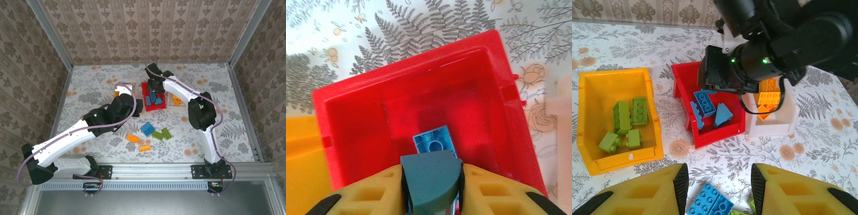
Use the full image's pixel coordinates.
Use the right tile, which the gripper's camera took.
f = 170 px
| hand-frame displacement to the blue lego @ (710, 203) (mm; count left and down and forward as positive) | (13, 221, 137) |
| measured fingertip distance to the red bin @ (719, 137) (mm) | 274 |
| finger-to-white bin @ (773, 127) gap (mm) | 336 |
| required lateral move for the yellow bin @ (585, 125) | left |
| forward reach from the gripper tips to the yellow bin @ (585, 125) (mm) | 168 |
